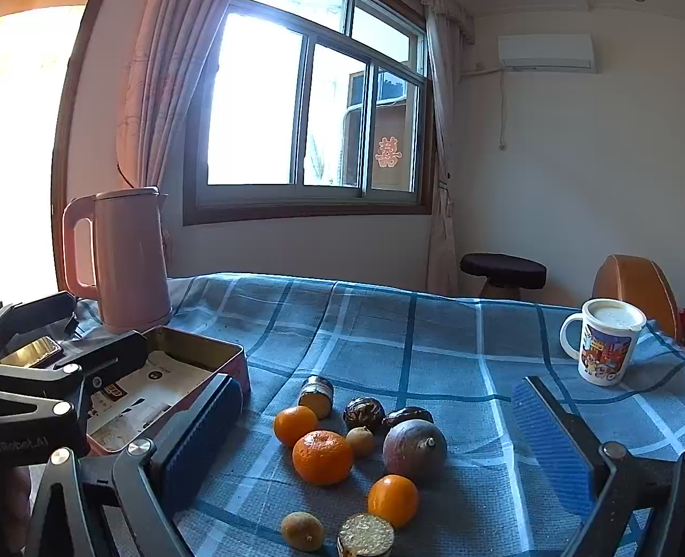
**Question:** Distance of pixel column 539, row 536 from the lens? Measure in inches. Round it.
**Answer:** 6

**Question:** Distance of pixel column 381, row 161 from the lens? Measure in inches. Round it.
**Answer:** 84

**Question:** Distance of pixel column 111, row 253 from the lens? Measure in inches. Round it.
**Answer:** 17

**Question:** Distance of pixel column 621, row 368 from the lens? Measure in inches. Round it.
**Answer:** 12

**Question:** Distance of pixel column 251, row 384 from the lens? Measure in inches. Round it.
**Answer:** 14

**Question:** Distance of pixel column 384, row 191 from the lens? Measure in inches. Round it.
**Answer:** 84

